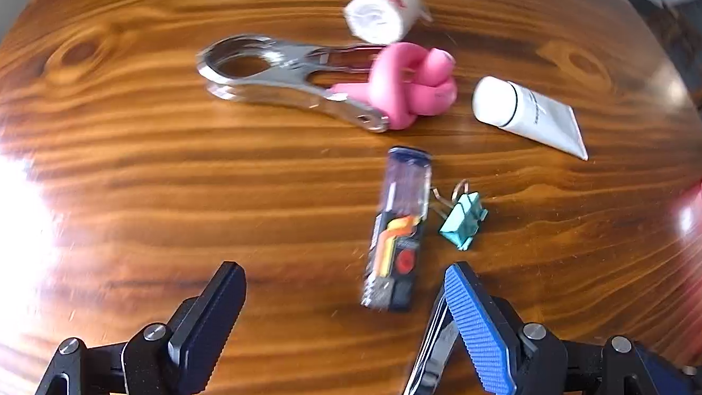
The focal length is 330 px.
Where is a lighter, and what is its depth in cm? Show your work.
Pixel: (396, 240)
Endpoints: (375, 225), (421, 233)
Apparent size = √((421 - 375)² + (233 - 225)²) = 47 px
Actual size ≈ 2.2 cm
Depth = focal length · actual size / apparent size = 330 · 2.2 / 47 = 15.4 cm
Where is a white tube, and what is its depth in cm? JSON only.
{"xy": [508, 106], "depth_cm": 16.8}
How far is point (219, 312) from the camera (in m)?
0.089
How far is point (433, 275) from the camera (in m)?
0.151
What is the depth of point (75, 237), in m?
0.137
